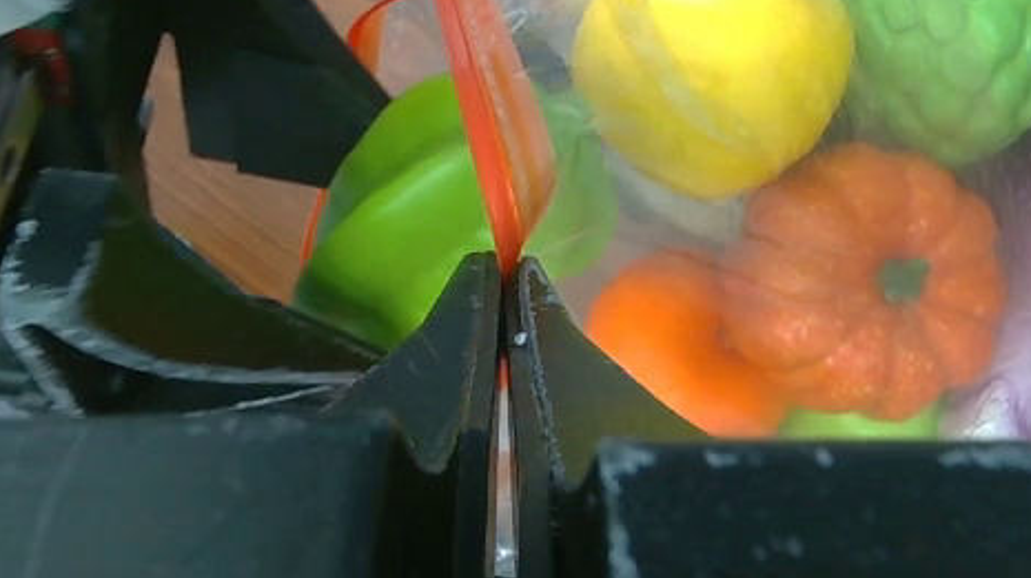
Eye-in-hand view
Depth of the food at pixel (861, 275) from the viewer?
Approx. 0.236 m.
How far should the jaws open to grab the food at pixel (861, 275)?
Approx. 0.076 m.
